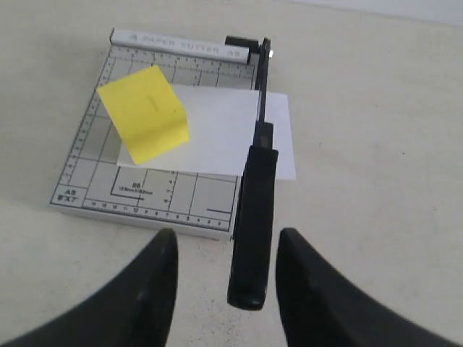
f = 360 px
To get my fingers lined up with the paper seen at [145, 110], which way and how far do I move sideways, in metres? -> left by 0.07m
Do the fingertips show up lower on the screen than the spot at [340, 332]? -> no
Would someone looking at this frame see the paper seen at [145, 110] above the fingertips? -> yes
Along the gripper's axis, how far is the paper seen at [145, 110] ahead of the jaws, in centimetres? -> 21cm
